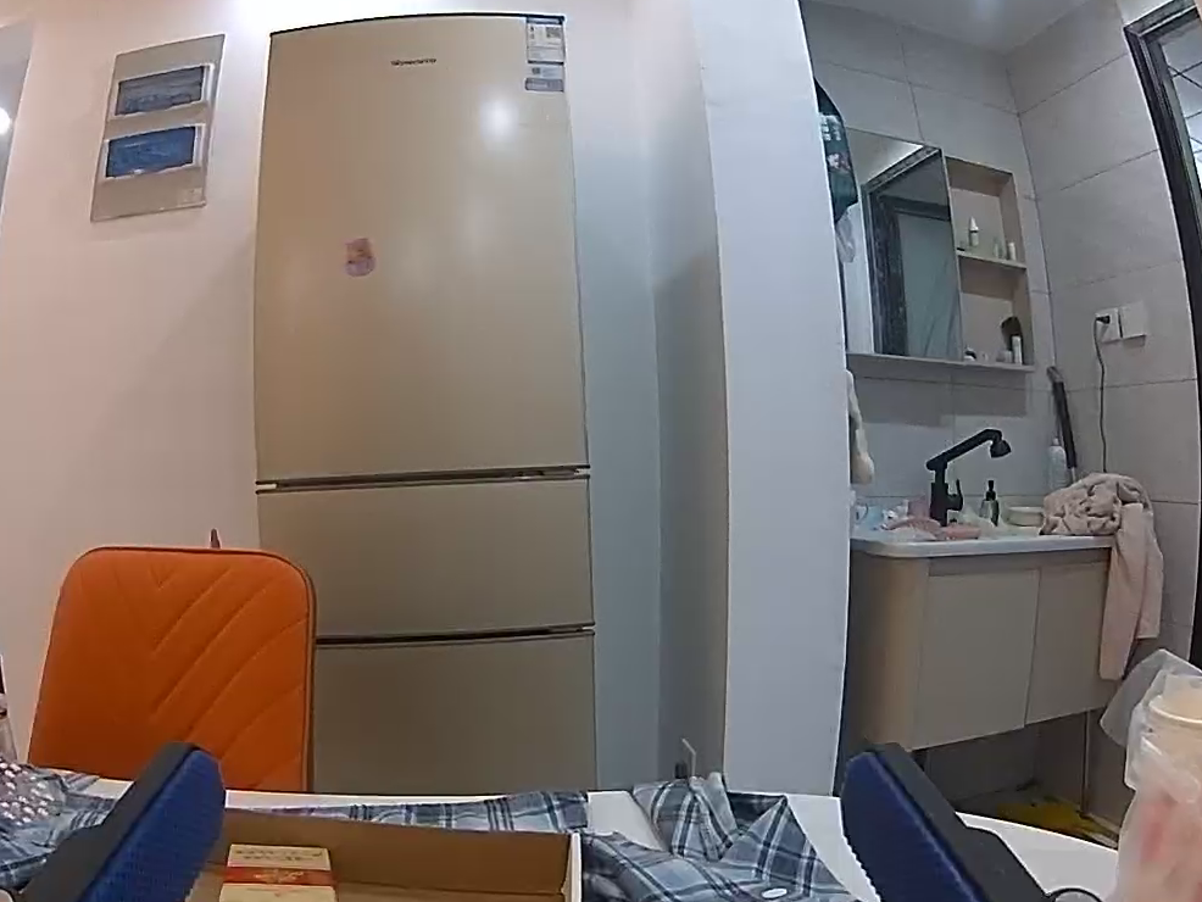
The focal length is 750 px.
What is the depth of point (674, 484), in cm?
157.4
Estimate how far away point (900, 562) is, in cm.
129.6
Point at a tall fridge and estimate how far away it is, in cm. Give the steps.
Pixel: (422, 432)
Endpoints: (256, 411), (583, 400)
Apparent size = √((583 - 256)² + (411 - 400)²) = 327 px
True size ≈ 50.9 cm
Distance from the camera = focal length × true size / apparent size = 750 × 50.9 / 327 = 116.7 cm
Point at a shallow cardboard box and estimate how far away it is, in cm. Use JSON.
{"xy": [510, 889], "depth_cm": 37.2}
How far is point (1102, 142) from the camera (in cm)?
137.8
